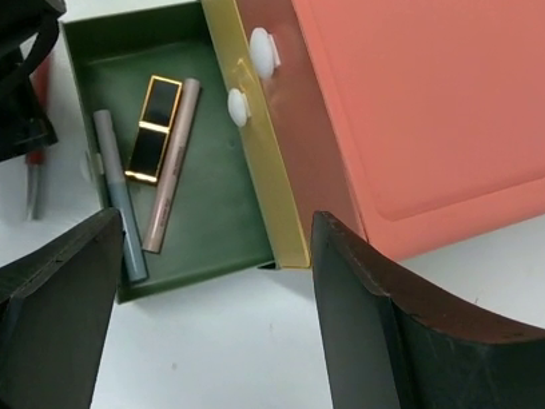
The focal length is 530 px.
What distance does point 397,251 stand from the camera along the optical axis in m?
0.18

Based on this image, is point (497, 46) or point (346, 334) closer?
point (346, 334)

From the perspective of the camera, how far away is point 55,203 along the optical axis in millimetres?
363

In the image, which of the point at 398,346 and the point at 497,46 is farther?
the point at 497,46

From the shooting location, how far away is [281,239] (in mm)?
293

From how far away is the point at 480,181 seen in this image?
7.40 inches

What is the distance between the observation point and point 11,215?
35.6 cm

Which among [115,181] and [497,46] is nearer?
[497,46]

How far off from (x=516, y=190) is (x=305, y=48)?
8.9cm

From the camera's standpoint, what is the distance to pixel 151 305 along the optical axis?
0.37m

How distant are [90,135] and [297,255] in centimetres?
17.0

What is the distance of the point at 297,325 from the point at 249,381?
51 millimetres

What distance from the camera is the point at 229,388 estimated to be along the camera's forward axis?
14.76 inches

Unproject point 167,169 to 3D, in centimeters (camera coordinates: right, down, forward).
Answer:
(-7.5, -2.6, 37.1)

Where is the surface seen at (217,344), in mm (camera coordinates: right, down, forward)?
(-40, 97, 376)

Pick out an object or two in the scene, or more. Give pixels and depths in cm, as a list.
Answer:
- drawer (230, 219): 38.6 cm

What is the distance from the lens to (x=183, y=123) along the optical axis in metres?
0.38

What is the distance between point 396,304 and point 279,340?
314 millimetres
